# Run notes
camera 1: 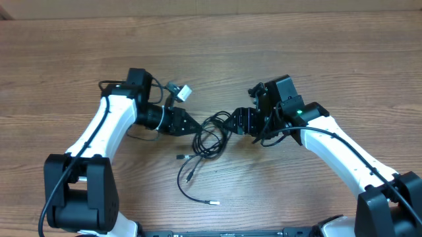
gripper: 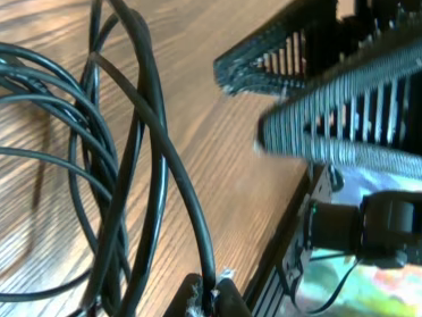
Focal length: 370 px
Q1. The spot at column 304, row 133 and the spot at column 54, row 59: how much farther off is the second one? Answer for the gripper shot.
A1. Roughly 78 millimetres farther from the camera.

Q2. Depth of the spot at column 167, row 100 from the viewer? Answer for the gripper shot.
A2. I'd estimate 297 millimetres.

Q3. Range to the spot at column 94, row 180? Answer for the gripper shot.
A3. About 191 millimetres.

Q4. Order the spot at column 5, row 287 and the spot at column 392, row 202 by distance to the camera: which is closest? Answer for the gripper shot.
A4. The spot at column 5, row 287 is nearer the lens.

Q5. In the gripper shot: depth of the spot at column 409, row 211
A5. 406 millimetres or so.

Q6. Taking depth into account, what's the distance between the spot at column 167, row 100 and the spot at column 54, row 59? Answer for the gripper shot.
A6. approx 100 millimetres

